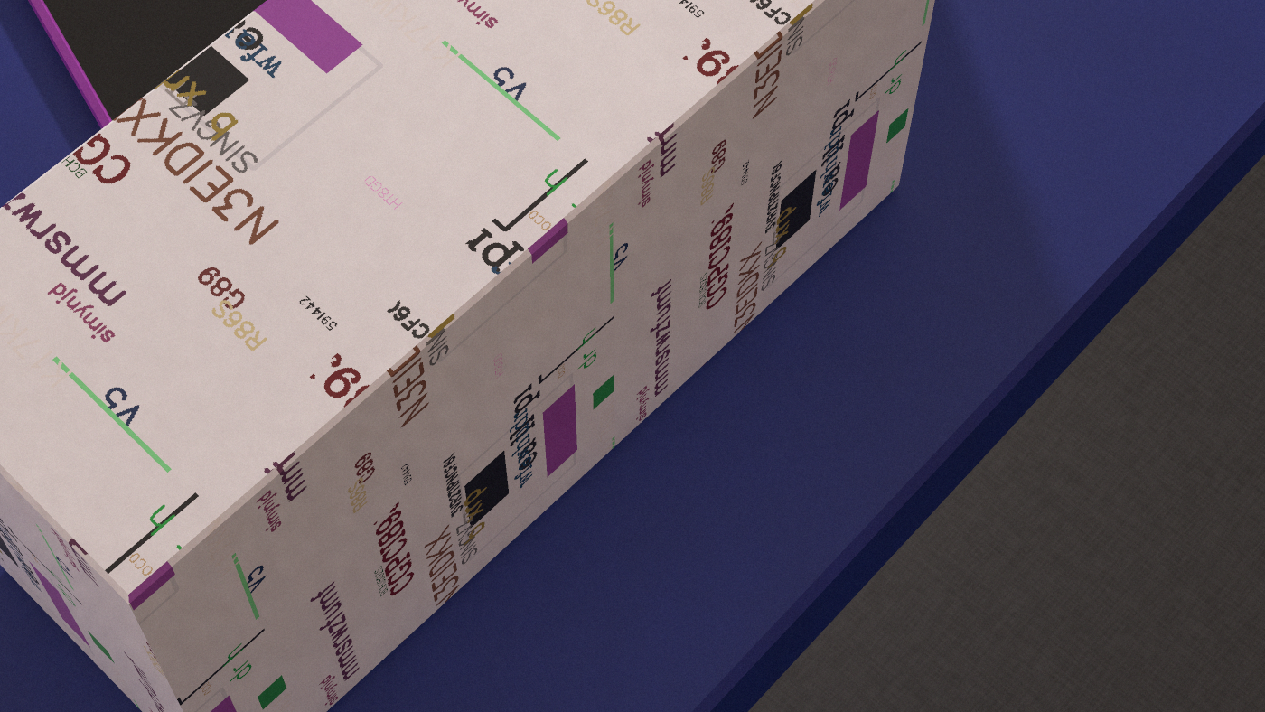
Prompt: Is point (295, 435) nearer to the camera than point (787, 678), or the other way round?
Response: Point (295, 435)

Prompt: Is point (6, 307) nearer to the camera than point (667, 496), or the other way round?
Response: Point (6, 307)

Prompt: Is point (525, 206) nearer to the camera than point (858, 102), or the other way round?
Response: Point (525, 206)

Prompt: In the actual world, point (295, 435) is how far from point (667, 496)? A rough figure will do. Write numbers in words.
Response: Eleven centimetres

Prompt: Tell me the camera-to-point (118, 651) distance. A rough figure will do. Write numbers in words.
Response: Thirty-eight centimetres

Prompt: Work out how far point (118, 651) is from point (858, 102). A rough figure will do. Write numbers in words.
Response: Sixteen centimetres

